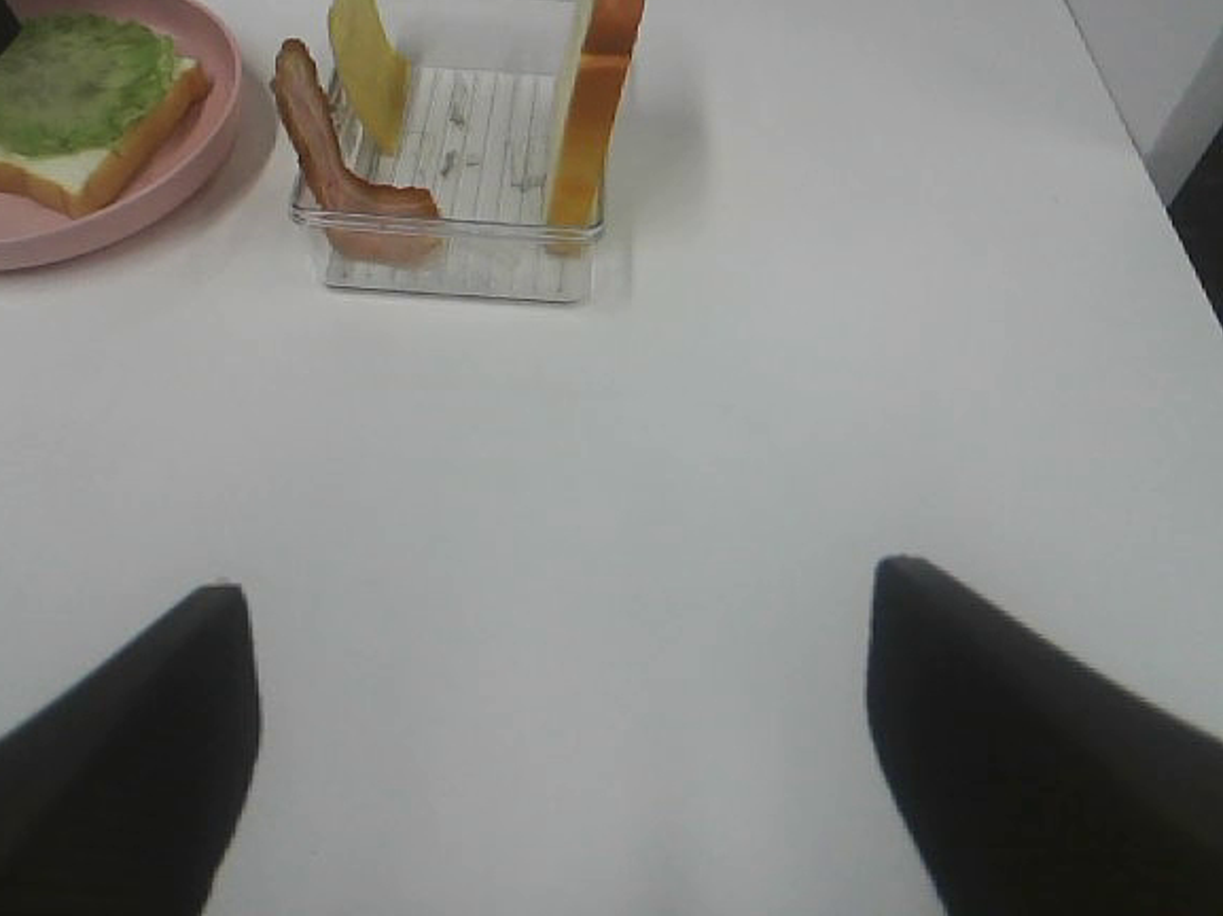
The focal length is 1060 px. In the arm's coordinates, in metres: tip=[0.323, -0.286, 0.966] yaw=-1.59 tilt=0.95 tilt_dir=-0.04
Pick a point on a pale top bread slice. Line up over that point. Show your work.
Pale top bread slice: pixel (73, 183)
Spot straight below the gripper: (504, 914)
Error right in the image ≈ -0.197 m
Error up in the image ≈ 0.295 m
Image right, in the arm's axes = (cos(yaw), sin(yaw)) = (cos(-1.59), sin(-1.59)) = (-0.019, -1.000)
Image up, in the arm's axes = (-sin(yaw), cos(yaw)) = (1.000, -0.019)
Move = error right · image right + error up · image up = -0.197 · (-0.019, -1.000) + 0.295 · (1.000, -0.019) = (0.299, 0.191) m
New position = tip + move = (0.323, -0.286) + (0.299, 0.191) = (0.622, -0.095) m
Length of the move = √(0.299² + 0.191²) = 0.355 m
Lined up already (within 0.02 m)? 0.355 ≥ 0.02, so no
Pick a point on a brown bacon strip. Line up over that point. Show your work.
Brown bacon strip: pixel (304, 109)
Spot straight below the gripper: (504, 914)
Error right in the image ≈ -0.088 m
Error up in the image ≈ 0.293 m
Image right, in the arm's axes = (cos(yaw), sin(yaw)) = (cos(-1.59), sin(-1.59)) = (-0.019, -1.000)
Image up, in the arm's axes = (-sin(yaw), cos(yaw)) = (1.000, -0.019)
Move = error right · image right + error up · image up = -0.088 · (-0.019, -1.000) + 0.293 · (1.000, -0.019) = (0.295, 0.082) m
New position = tip + move = (0.323, -0.286) + (0.295, 0.082) = (0.618, -0.204) m
Length of the move = √(0.295² + 0.082²) = 0.306 m
Lined up already (within 0.02 m)? 0.306 ≥ 0.02, so no
